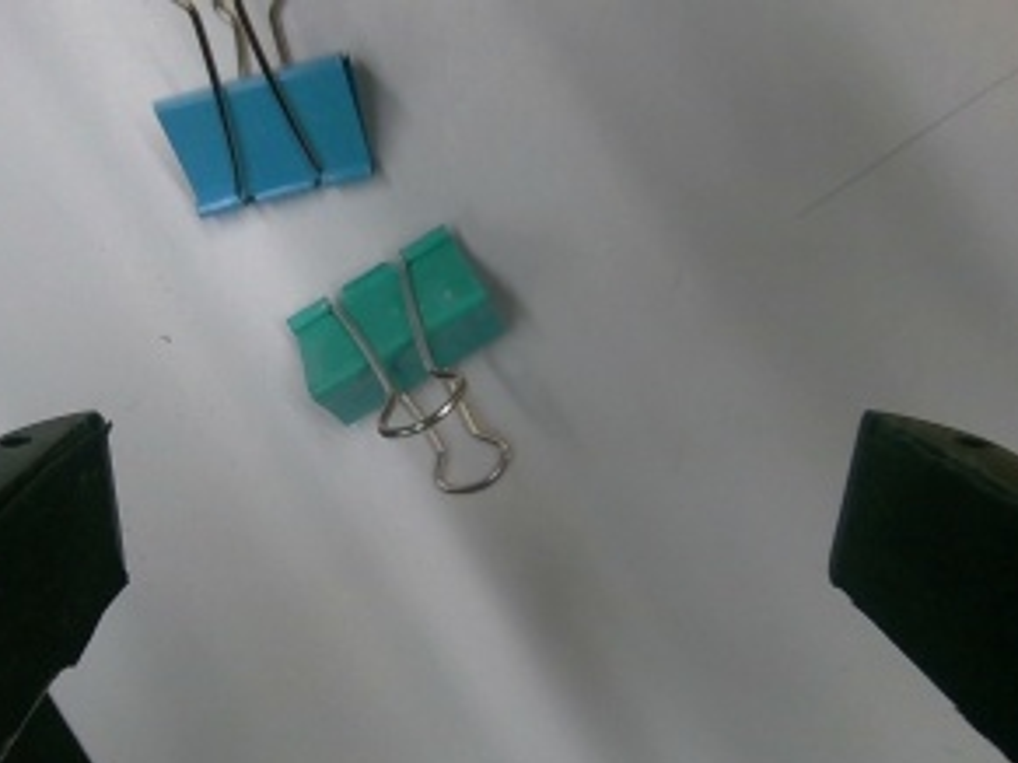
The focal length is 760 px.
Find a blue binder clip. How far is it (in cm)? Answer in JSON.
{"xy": [267, 131], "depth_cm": 16.4}
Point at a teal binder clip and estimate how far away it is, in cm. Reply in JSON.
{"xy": [383, 341], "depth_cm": 16.3}
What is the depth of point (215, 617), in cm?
18.4
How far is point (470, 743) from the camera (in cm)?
17.7
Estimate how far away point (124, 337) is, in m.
0.185
